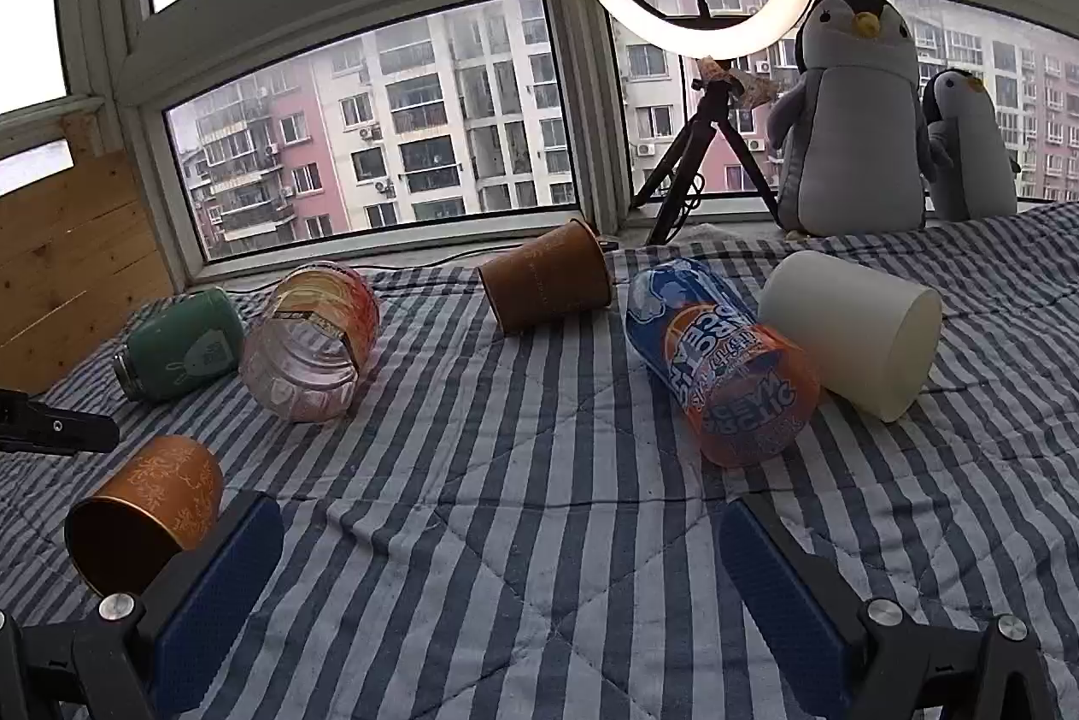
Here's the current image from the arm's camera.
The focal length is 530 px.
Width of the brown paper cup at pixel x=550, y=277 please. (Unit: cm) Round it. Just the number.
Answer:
6
